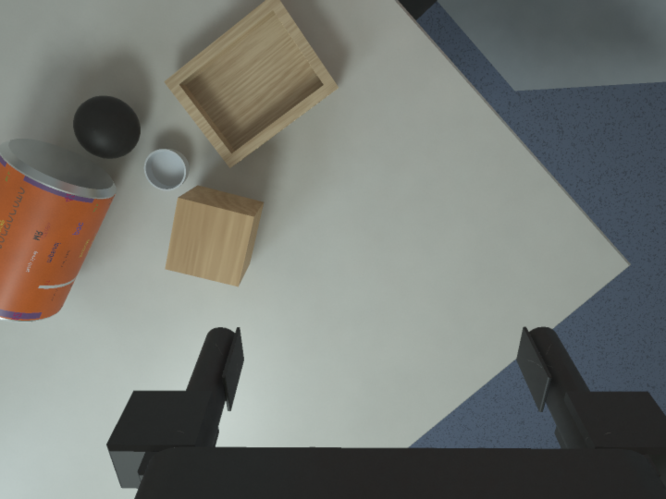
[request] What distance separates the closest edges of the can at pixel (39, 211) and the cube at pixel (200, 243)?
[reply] 4.8 centimeters
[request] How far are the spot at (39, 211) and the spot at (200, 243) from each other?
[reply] 9.9 centimeters
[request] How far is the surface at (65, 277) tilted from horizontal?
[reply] 73°
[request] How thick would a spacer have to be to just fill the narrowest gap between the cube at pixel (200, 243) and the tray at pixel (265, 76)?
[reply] 2.3 centimeters
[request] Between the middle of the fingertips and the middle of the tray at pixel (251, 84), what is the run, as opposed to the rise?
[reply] 10.6 centimeters
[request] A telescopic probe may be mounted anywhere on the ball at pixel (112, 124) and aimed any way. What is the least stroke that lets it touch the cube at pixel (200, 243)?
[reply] 4.8 centimeters
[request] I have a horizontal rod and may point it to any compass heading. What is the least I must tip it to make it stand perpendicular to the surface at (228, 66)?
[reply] 90°
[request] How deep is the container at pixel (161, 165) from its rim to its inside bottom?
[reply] 1.1 centimeters
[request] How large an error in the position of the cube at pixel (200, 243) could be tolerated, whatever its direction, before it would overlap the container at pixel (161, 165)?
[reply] 0.8 centimeters
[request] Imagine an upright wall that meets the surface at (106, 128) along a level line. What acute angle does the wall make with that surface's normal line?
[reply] 22°
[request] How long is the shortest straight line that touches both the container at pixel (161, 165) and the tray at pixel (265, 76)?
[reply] 2.6 centimeters
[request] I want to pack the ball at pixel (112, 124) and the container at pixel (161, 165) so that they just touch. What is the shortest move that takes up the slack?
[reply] 1.1 centimeters
